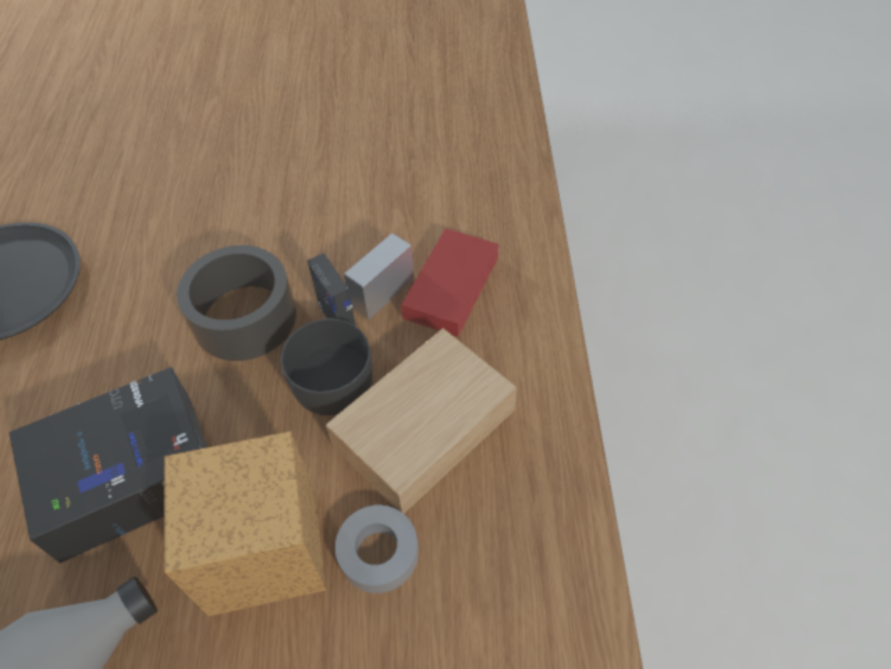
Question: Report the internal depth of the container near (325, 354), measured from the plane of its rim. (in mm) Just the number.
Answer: 38

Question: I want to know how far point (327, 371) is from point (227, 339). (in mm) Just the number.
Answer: 90

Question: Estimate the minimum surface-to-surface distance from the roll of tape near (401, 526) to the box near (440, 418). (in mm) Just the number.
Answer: 4

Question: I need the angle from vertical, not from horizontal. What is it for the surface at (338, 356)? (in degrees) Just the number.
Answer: 90

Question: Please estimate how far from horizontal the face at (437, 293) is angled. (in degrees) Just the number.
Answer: 0

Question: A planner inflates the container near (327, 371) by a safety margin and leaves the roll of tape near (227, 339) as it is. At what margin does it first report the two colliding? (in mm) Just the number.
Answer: 28

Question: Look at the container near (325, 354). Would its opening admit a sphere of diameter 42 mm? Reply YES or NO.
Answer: YES.

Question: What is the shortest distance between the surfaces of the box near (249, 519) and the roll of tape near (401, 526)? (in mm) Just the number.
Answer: 12

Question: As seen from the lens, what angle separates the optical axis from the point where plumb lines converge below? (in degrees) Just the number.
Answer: 35

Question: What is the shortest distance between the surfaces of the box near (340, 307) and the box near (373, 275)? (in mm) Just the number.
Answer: 8

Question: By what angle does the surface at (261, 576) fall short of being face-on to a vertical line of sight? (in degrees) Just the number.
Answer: 90

